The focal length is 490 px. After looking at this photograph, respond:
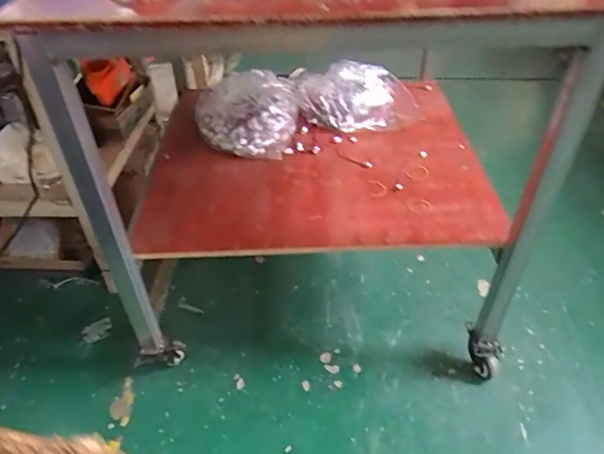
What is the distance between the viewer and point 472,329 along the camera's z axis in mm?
1085

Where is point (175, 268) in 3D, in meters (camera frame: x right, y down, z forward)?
(-0.356, 0.116, 1.376)

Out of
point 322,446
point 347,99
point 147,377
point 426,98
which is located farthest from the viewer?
point 426,98

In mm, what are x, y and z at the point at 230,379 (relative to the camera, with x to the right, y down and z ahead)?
(-165, 351, 1121)

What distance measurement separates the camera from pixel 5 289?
1340 millimetres

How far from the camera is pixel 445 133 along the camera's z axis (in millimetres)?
1181

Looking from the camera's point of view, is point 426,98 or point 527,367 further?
point 426,98

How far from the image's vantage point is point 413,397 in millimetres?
1055

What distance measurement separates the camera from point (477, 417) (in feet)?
3.409

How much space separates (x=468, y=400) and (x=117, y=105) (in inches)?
43.90

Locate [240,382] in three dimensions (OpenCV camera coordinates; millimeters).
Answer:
(-140, 355, 1114)

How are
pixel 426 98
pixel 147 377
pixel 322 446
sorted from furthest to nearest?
pixel 426 98 → pixel 147 377 → pixel 322 446

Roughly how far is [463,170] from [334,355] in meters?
0.525

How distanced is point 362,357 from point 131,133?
850mm

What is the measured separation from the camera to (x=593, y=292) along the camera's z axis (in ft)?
4.454

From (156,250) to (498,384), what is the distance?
799 millimetres

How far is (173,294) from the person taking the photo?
1.325m

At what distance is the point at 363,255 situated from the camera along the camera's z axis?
1.359 metres

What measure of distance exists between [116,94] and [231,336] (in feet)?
2.294

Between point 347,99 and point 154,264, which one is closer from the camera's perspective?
point 347,99

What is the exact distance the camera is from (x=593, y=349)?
118.5cm

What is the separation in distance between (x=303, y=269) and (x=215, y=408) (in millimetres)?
435

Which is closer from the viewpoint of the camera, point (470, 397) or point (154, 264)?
point (470, 397)
